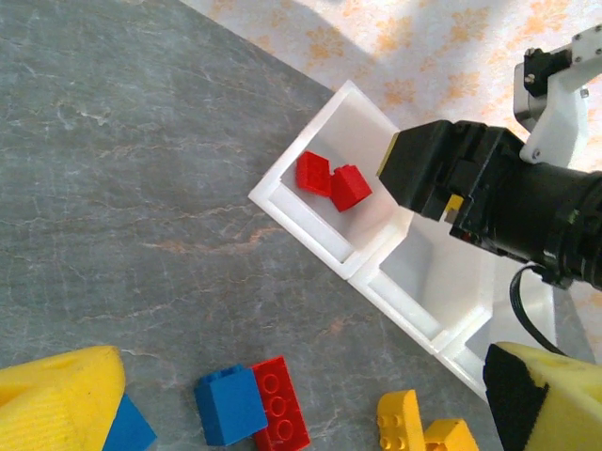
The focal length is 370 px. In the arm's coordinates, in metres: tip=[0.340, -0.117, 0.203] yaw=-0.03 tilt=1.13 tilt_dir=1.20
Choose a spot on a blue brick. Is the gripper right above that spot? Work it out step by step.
Blue brick: pixel (229, 399)
Where the gripper would land: (138, 414)
Error right in the picture ≈ 0.055 m
Error up in the picture ≈ 0.012 m
Picture right, in the arm's axes = (cos(yaw), sin(yaw)) = (cos(-0.03), sin(-0.03)) = (1.000, -0.030)
Picture up, in the arm's axes = (-sin(yaw), cos(yaw)) = (0.030, 1.000)
Move = error right * picture right + error up * picture up = 0.055 * (1.000, -0.030) + 0.012 * (0.030, 1.000) = (0.055, 0.010) m
Goal = tip + move = (0.340, -0.117) + (0.055, 0.010) = (0.395, -0.107) m
Distance to move = sqrt(0.055^2 + 0.010^2) = 0.056 m
Lined up (within 0.02 m)? 0.056 >= 0.02, so no
